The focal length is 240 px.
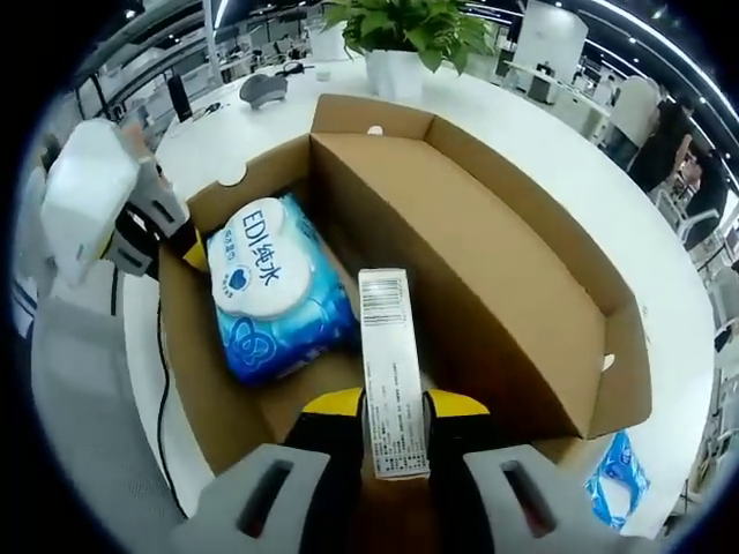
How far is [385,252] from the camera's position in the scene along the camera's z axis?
0.158 metres

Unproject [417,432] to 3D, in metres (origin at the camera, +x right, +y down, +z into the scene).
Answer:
(0.014, 0.071, 0.099)

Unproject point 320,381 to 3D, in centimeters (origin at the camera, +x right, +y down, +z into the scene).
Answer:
(-5.1, 7.4, 16.6)

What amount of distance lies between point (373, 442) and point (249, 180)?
20.6cm

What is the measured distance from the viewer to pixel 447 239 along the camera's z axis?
12.8 centimetres

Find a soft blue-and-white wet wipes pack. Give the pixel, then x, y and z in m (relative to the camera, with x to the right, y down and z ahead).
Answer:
(271, 289), at (-0.070, 0.004, 0.135)

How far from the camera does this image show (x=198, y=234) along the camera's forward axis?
0.504ft

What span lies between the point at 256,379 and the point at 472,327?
0.445 ft

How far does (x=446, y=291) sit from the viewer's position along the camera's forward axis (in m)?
0.124

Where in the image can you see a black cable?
(168, 381)

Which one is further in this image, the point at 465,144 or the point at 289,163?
the point at 465,144

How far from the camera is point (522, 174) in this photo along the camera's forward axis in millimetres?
191

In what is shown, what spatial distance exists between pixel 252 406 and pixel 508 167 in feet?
0.997

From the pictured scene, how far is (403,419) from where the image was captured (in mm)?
102

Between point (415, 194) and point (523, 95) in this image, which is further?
point (523, 95)

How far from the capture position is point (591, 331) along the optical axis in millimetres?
134

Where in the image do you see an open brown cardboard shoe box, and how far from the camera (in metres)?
(485, 277), 0.118 metres

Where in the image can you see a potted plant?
(398, 35)

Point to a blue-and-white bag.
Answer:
(612,473)

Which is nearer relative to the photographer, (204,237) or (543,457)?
(543,457)

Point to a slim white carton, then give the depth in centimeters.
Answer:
(393, 369), 11.4 centimeters

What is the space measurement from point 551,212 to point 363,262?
177 millimetres

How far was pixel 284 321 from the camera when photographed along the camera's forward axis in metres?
0.135
